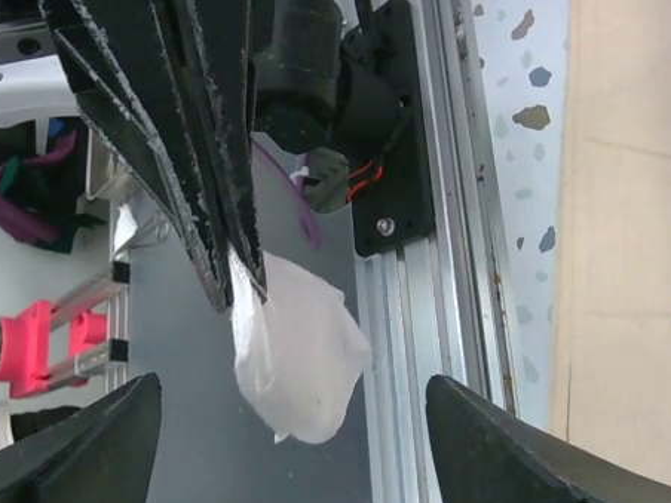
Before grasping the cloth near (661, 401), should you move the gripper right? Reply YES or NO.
YES
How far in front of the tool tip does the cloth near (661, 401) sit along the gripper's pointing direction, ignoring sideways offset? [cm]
6.8 centimetres
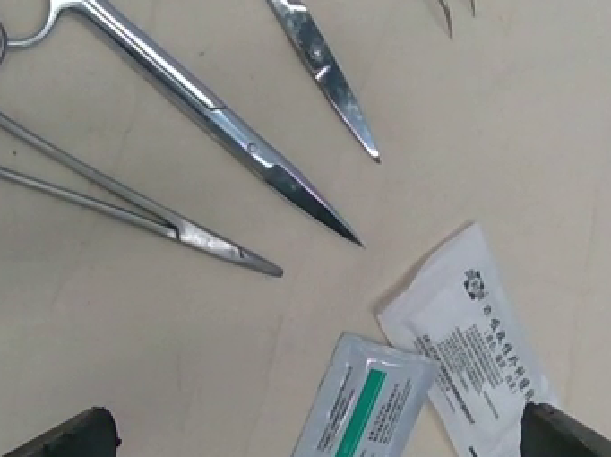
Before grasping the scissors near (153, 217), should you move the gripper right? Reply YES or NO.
NO
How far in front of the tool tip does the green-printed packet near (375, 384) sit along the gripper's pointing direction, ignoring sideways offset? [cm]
8.7 centimetres
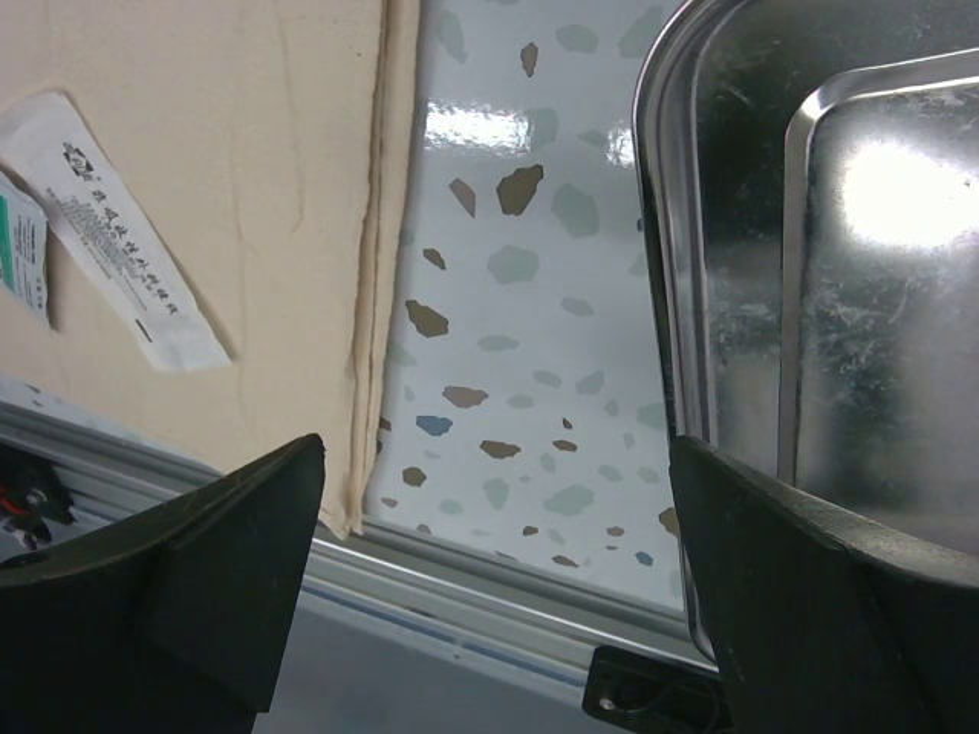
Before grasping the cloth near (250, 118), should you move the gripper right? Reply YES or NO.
NO
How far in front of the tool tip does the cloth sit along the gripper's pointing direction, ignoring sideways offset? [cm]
11.9 centimetres
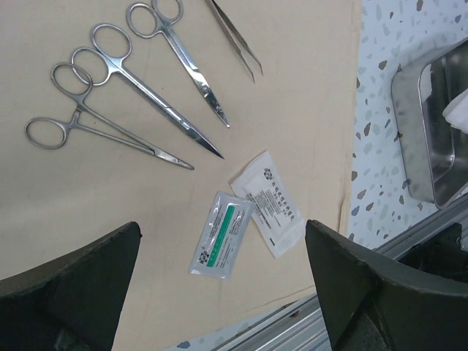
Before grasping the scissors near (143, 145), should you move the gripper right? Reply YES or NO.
NO
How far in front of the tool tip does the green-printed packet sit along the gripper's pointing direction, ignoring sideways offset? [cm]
9.7 centimetres
